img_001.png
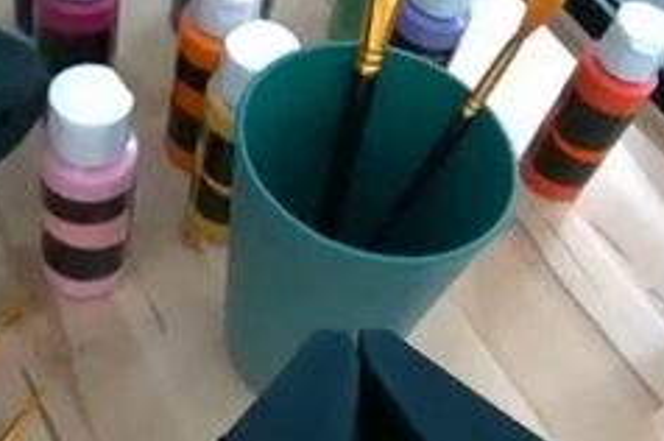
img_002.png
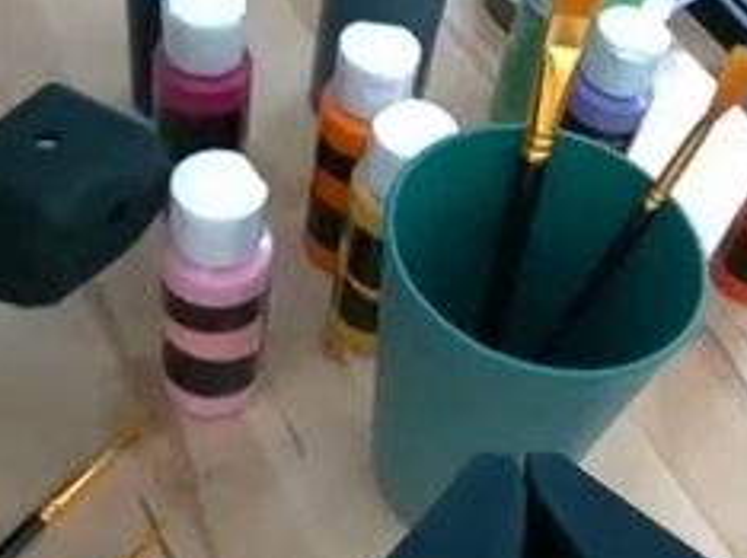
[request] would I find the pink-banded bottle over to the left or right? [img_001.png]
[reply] left
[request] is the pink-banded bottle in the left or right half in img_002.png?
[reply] left
